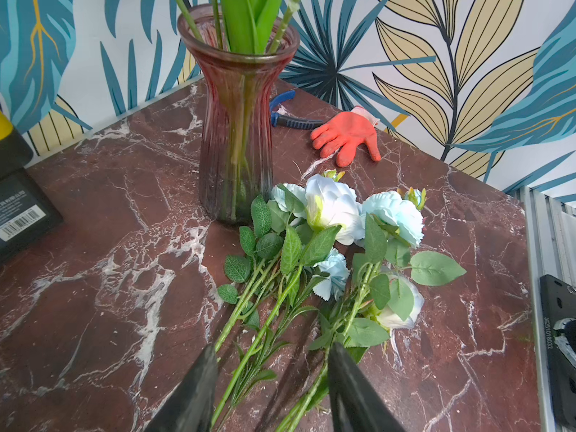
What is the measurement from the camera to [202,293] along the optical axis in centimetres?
28.7

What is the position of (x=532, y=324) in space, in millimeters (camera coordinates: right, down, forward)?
(342, 143, 363)

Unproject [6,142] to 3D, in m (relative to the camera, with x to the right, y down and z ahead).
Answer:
(-0.244, -0.060, 0.193)

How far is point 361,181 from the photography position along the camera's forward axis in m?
0.457

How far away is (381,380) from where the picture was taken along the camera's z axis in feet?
0.915

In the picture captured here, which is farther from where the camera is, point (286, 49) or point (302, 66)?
point (302, 66)

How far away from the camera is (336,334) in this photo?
0.250m

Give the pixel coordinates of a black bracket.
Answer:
(562, 310)

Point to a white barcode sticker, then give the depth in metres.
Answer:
(18, 224), 0.241 metres

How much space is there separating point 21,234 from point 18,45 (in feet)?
0.784

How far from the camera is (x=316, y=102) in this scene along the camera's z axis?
1.899ft

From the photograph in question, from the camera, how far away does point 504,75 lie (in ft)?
1.486

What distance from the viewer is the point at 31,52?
30.6 centimetres

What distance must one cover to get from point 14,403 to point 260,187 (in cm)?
29.9

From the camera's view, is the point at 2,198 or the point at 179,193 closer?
the point at 2,198

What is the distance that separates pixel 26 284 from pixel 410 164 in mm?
628

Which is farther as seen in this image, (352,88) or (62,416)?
(352,88)

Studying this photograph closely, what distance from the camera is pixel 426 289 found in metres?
0.357

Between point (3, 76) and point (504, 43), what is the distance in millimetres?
752
